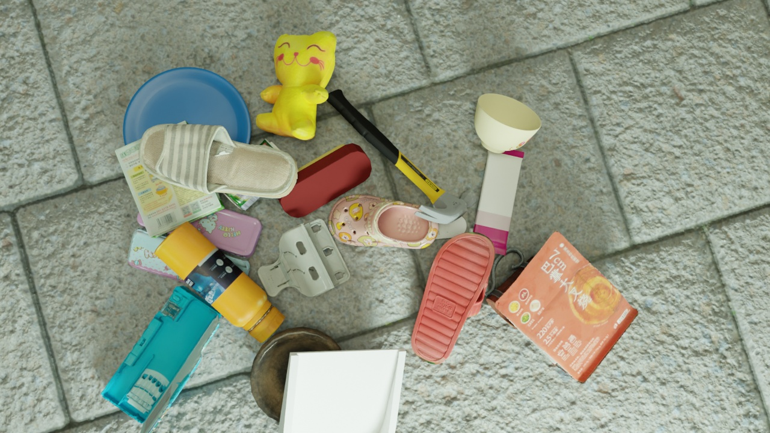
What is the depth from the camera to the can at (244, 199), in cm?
97.0
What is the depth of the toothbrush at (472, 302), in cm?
100.1
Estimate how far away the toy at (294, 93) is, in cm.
97.1
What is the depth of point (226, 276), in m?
0.897
